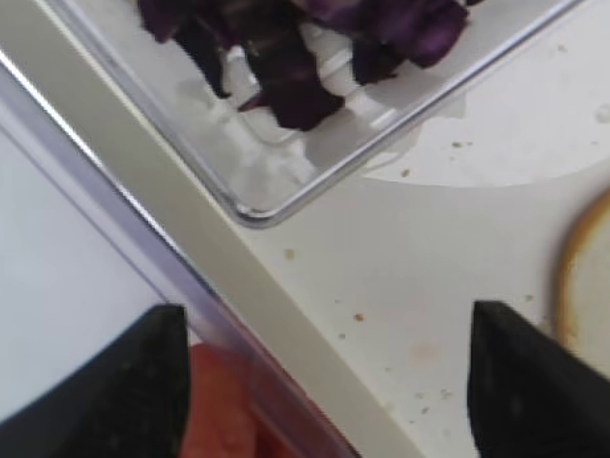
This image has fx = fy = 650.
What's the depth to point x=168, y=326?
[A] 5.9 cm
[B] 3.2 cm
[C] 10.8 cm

C

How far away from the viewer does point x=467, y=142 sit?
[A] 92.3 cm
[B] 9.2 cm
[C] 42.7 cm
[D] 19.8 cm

D

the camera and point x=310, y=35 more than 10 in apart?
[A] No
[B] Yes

A

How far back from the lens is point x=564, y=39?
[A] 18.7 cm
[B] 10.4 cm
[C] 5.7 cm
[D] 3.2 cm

A

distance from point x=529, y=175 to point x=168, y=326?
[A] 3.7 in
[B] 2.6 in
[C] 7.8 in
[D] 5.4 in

D

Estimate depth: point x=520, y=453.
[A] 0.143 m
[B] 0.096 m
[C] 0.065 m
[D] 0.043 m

B

